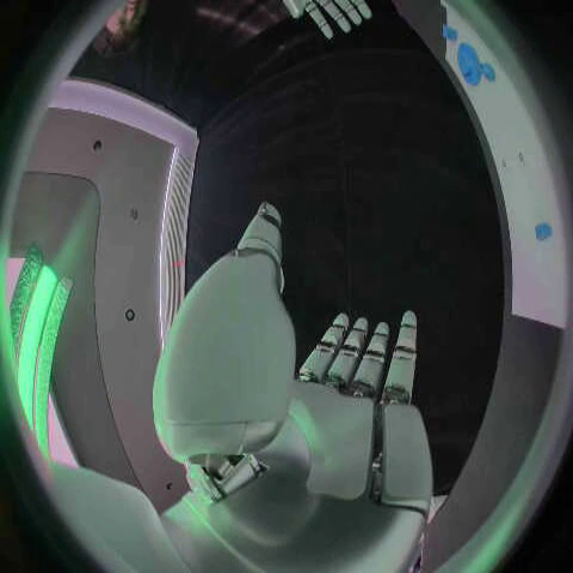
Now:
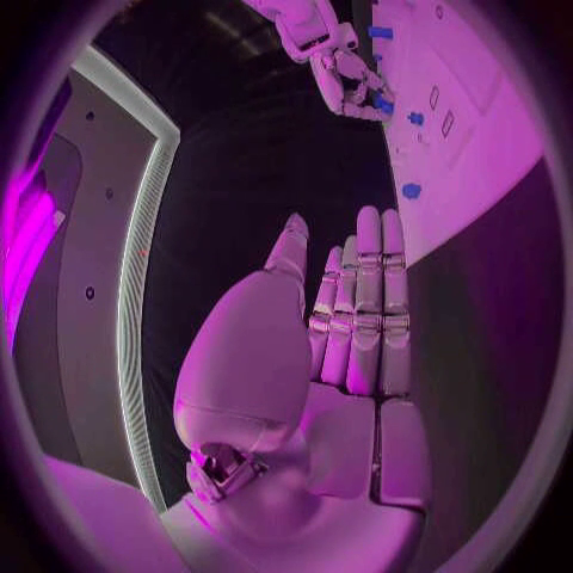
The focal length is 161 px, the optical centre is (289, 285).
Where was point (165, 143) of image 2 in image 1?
[183, 148]
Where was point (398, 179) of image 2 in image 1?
[500, 168]
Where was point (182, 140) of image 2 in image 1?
[200, 140]
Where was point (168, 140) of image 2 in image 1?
[186, 144]
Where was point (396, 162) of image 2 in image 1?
[498, 144]
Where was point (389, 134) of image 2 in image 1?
[479, 99]
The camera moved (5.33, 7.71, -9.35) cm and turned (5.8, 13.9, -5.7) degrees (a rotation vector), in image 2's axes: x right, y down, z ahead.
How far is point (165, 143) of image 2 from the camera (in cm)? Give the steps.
In image 1: (183, 148)
Lens distortion: too large to triangulate
Depth by eye ≈ 125.9 cm
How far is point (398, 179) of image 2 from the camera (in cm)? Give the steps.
In image 1: (500, 168)
Lens distortion: too large to triangulate
Depth by eye ≈ 24.0 cm
